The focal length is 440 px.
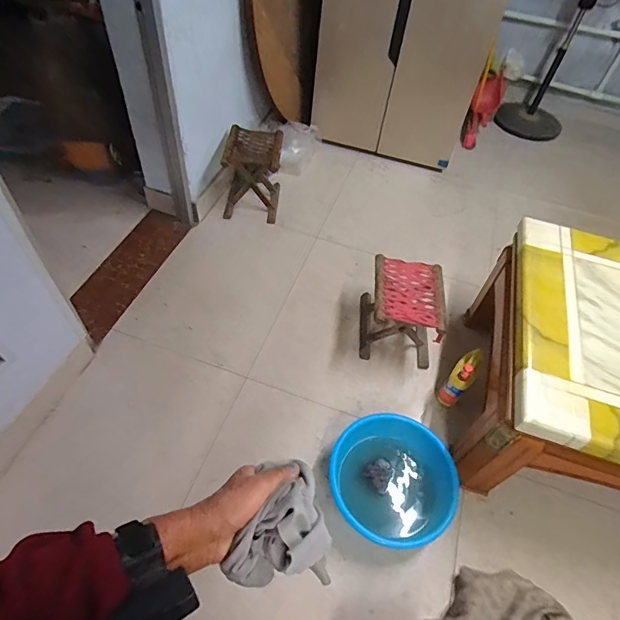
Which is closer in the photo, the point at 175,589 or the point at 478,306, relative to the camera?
the point at 175,589

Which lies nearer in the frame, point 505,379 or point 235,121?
point 505,379

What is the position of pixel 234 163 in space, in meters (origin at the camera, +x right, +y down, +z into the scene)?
(-0.362, -0.704, 2.119)

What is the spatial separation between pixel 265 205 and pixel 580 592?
199.9cm

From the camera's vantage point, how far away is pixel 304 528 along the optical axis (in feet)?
1.448

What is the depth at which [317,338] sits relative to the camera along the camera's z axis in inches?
71.74

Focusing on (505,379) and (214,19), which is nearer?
(505,379)

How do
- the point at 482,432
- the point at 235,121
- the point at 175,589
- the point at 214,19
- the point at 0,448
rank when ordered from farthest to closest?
the point at 235,121
the point at 214,19
the point at 0,448
the point at 482,432
the point at 175,589

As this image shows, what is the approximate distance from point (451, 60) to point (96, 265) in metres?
2.076

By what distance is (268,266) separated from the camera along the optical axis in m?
2.086

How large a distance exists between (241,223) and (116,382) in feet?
3.377

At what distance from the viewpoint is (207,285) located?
2.031m

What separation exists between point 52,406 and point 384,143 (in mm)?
2194

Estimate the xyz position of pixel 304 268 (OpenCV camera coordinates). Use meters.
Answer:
(-0.027, -0.194, 2.051)

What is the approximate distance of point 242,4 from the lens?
6.251ft

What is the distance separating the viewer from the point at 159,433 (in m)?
1.544

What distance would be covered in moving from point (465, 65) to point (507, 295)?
1546 mm

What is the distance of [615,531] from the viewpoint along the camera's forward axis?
1.409 m

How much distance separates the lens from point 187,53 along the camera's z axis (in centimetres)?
162.6

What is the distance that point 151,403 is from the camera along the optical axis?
1.594 m

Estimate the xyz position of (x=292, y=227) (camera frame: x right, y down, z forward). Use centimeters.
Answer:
(-9.3, -42.4, 227.2)

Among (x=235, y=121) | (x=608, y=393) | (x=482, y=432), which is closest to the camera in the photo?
(x=608, y=393)

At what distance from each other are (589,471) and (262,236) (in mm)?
1660
